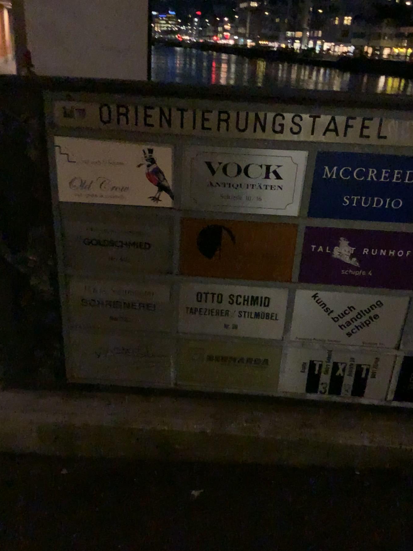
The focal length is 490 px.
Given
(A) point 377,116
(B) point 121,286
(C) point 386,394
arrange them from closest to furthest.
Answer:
(A) point 377,116
(B) point 121,286
(C) point 386,394

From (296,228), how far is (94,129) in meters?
0.61

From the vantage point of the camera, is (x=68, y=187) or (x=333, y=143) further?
(x=68, y=187)

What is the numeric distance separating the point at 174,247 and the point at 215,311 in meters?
0.24

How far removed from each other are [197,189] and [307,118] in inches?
13.6

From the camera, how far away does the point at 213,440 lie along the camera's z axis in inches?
63.3

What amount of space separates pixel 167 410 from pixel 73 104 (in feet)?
3.27

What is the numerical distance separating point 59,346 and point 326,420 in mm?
1034

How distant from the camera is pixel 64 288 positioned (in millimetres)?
1512

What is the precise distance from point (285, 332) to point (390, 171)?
22.2 inches

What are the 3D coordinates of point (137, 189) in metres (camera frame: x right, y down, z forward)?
(-0.19, -0.24, 1.36)

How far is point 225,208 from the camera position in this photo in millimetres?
1366

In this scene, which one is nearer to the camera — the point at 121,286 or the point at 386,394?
the point at 121,286

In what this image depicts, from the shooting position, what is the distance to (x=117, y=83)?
1259 millimetres

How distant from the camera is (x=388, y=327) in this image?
4.89 feet

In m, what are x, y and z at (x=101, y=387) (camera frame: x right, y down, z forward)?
(-0.36, 0.39, 1.69)

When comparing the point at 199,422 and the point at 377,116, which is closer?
the point at 377,116

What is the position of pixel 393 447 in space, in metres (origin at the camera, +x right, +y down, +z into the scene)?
(0.59, 0.55, 1.56)

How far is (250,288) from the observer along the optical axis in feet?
4.78

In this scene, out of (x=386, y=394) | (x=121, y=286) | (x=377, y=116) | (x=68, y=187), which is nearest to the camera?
(x=377, y=116)

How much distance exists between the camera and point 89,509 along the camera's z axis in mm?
1467

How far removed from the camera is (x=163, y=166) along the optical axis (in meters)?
1.32

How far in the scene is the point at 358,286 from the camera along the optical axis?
56.4 inches
